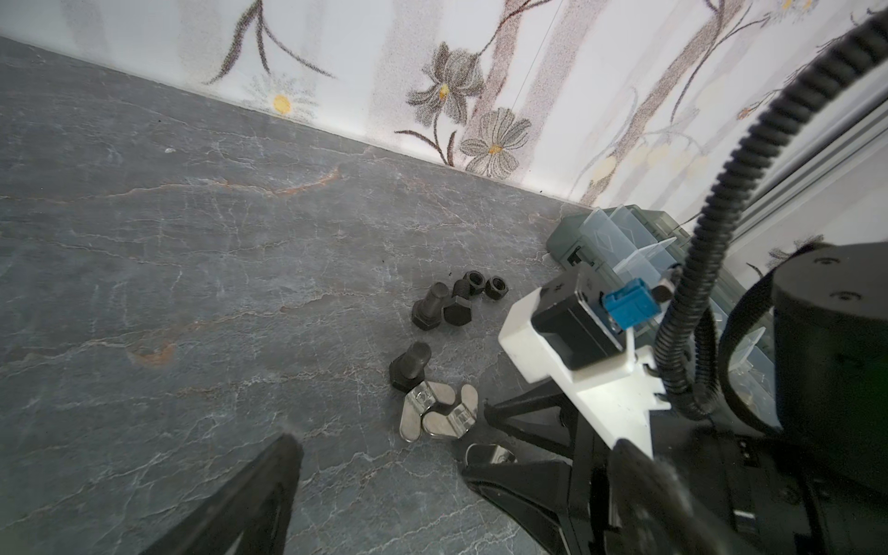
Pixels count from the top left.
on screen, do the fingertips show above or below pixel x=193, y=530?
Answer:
In the picture, the fingertips are above pixel x=193, y=530.
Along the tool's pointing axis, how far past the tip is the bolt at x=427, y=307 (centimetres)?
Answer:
Roughly 15.0 cm.
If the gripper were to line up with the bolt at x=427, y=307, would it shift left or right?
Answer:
Confirmed: left.
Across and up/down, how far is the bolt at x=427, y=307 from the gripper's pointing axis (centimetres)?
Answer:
You'd move 1.9 cm to the left and 4.6 cm down.
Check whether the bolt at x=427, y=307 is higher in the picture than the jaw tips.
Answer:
Yes.
